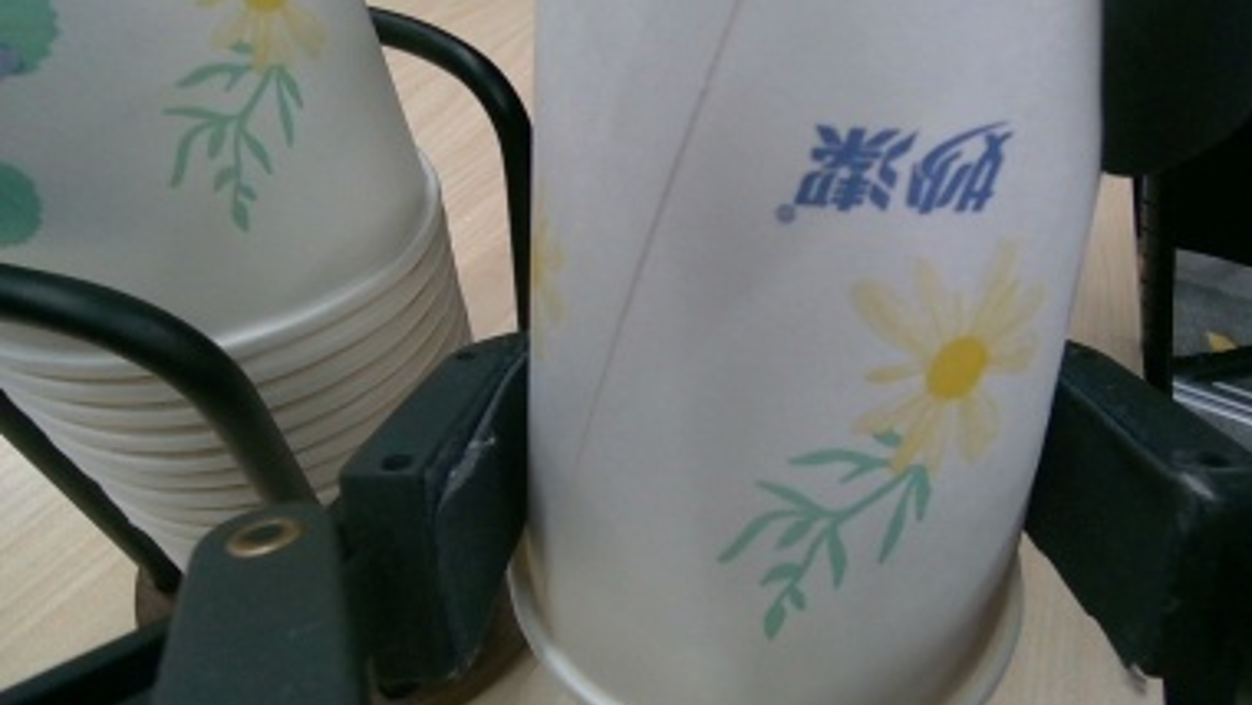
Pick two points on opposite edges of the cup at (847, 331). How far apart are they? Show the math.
True span ≈ 4.7 cm
Edges: (535, 321), (1061, 339)
Span in pixels = √((1061 − 535)² + (339 − 321)²) = 526 px
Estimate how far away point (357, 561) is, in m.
0.062
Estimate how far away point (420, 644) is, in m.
0.065
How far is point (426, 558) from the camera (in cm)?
6.2
